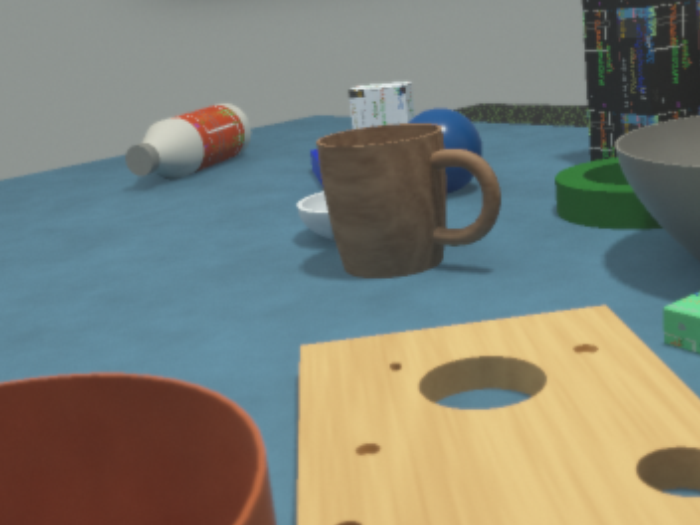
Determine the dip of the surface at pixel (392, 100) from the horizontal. 90 deg.
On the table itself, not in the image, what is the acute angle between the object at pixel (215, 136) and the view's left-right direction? 68 deg.
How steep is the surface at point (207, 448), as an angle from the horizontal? 89 deg.
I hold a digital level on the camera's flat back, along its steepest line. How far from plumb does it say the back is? 16 deg.
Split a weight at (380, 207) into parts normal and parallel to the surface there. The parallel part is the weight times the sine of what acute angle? 86 deg.
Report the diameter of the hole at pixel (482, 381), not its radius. 1.9 inches.
